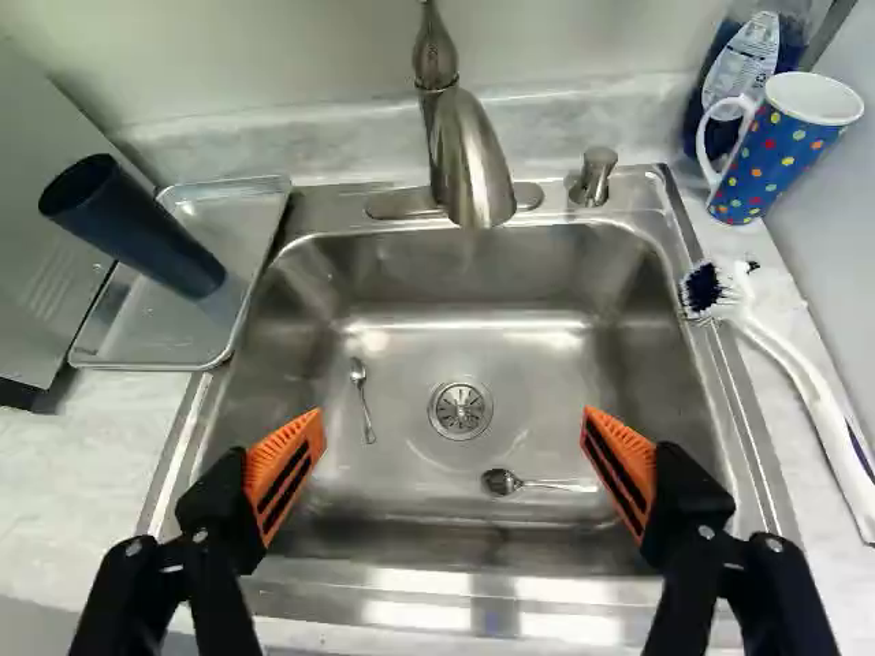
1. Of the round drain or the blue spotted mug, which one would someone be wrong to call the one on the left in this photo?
the blue spotted mug
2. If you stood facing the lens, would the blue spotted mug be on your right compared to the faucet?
no
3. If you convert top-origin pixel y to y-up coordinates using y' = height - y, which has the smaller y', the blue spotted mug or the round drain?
the round drain
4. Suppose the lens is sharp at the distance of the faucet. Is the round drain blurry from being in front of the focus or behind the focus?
behind the focus
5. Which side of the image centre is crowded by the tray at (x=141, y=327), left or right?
left
